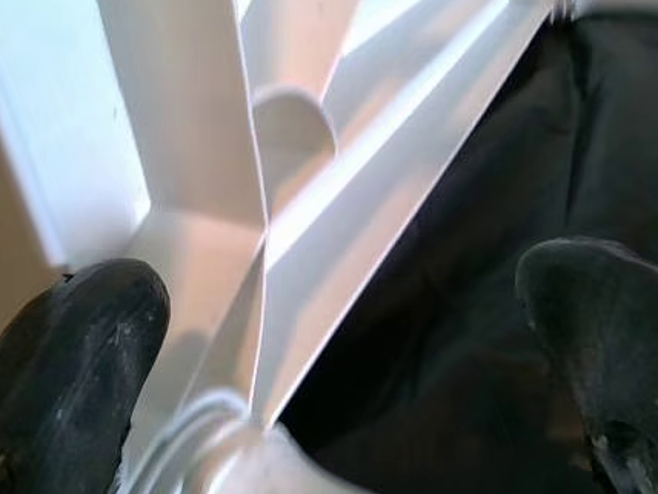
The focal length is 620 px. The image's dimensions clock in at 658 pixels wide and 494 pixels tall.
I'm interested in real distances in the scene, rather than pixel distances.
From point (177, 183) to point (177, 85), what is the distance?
0.021m

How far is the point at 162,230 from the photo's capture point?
0.127 meters

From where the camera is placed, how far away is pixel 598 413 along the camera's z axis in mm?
85

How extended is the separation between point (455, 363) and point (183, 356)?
0.110 metres

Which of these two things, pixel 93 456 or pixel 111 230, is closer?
pixel 93 456

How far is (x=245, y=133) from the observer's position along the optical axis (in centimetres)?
12.4

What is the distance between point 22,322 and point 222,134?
0.061 metres

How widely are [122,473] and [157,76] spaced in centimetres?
6.9

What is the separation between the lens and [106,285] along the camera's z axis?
0.270 ft

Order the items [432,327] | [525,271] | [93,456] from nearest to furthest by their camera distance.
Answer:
1. [93,456]
2. [525,271]
3. [432,327]

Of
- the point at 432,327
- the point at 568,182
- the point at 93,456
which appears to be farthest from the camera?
the point at 568,182

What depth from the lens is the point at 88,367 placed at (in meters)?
0.070

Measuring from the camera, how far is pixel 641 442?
0.250 ft

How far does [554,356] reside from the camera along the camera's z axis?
0.099 metres

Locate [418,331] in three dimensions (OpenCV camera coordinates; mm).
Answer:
(30, 28, 212)

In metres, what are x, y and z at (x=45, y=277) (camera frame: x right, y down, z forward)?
(-0.046, 0.005, 0.099)

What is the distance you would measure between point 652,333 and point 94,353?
6.5 cm

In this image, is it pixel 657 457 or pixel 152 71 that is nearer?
pixel 657 457

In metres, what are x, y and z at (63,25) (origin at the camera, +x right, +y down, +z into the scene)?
(-0.043, -0.036, 0.097)

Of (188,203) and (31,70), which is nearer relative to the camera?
(31,70)

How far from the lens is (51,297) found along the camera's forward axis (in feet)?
0.255

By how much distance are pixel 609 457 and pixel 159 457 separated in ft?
0.219

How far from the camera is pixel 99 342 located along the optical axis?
7.4 cm
